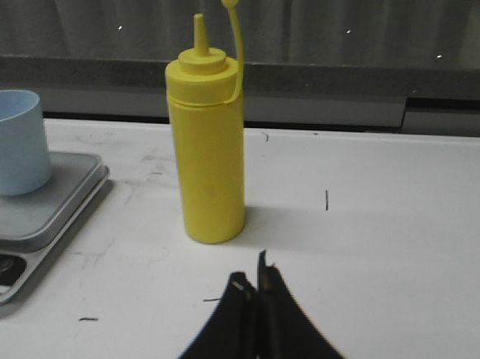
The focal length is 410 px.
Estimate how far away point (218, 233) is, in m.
0.391
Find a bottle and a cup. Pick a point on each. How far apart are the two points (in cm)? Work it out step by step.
Bottle: pixel (205, 78), depth ≈ 30.8 cm
Cup: pixel (16, 149), depth ≈ 37.3 cm
Offset across the image ≈ 18.3 cm
Depth offset = 37.3 - 30.8 = 6.5 cm
Total distance = √(offset across the image² + depth offset²) = √(18.3² + 6.5²) = 19.4 cm
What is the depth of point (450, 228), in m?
0.413
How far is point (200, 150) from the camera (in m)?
0.339
